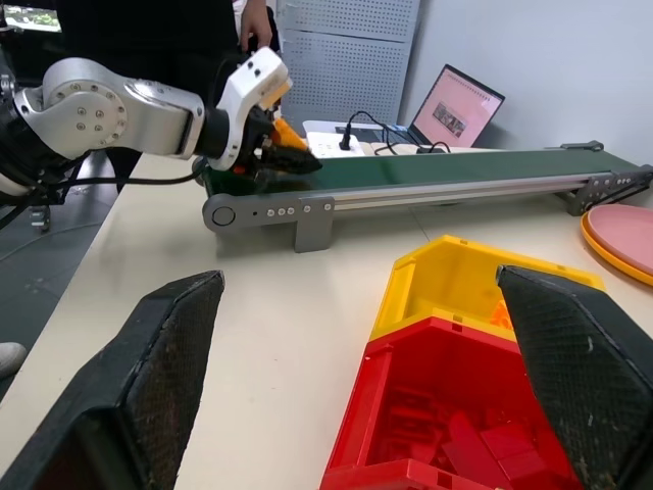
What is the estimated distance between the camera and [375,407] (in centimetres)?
25.6

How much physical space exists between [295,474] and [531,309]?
0.229 m

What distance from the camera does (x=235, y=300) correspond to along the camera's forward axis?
0.390 meters

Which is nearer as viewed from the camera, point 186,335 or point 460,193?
point 186,335

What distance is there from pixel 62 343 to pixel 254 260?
0.627 feet

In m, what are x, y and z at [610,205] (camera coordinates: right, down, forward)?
(0.447, -0.061, 0.616)

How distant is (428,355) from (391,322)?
45 mm

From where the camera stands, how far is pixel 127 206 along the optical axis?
19.66 inches

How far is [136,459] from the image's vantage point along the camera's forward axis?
6.0cm

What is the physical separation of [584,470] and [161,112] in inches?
13.55

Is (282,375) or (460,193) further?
(460,193)

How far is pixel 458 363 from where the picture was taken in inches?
11.11

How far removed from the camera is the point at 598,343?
66mm

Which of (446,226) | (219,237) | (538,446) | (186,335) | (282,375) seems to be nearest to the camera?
(186,335)

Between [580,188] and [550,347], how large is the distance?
66.0cm

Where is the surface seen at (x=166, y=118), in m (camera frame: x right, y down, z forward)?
(-0.128, -0.104, 0.331)

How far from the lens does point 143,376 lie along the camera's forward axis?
6.1cm

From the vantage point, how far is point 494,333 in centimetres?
27.3

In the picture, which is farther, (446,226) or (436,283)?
(446,226)

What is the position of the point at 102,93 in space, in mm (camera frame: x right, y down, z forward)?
(-163, -113, 298)

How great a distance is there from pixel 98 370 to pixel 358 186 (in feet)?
1.375

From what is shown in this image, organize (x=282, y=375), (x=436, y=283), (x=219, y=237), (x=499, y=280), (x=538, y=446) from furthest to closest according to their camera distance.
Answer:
(x=219, y=237), (x=436, y=283), (x=282, y=375), (x=538, y=446), (x=499, y=280)

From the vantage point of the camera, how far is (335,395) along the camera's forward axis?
1.018ft
